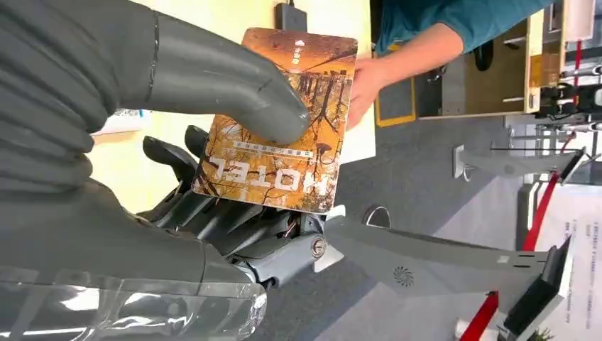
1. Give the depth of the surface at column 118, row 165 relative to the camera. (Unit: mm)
286 mm
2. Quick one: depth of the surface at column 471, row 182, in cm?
400.4 cm
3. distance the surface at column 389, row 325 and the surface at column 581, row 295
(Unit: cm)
635.5 cm
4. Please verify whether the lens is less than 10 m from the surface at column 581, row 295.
Yes
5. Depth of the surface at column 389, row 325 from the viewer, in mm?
2450 mm
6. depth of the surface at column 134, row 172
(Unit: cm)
29.7 cm
